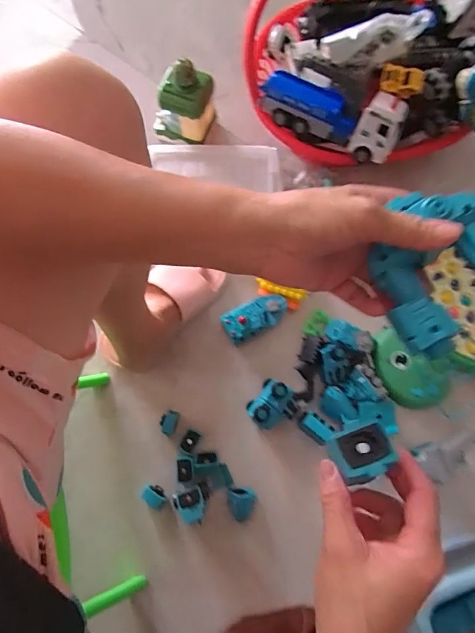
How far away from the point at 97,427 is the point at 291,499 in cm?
33.1

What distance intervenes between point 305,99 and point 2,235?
51.7cm

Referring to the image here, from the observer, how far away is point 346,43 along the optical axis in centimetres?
53.8

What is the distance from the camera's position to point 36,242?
0.249 m

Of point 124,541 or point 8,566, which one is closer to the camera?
point 8,566

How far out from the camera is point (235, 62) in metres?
0.843

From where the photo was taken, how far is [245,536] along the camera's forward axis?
61.2cm

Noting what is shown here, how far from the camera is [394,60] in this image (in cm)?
55.9

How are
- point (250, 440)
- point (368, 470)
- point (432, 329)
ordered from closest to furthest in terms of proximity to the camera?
point (432, 329), point (368, 470), point (250, 440)

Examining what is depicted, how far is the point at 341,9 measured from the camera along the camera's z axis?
567 mm

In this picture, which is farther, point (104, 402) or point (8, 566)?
point (104, 402)

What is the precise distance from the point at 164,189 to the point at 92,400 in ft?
1.639

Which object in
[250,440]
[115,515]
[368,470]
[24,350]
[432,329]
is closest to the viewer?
[432,329]

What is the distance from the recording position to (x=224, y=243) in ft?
0.784

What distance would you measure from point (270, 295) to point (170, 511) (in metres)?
0.374

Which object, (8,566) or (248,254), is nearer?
(248,254)

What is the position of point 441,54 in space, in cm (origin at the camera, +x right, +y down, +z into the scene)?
(30.7, -39.5, 59.2)

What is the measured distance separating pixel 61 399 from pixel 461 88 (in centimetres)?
65.8

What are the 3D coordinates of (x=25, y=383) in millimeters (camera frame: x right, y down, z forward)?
(-179, 57, 333)

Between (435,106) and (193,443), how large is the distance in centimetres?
64.5

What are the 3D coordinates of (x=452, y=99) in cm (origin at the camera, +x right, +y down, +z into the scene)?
(32.3, -32.5, 58.9)

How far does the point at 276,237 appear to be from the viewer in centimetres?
23.4

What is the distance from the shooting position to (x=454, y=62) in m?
0.590
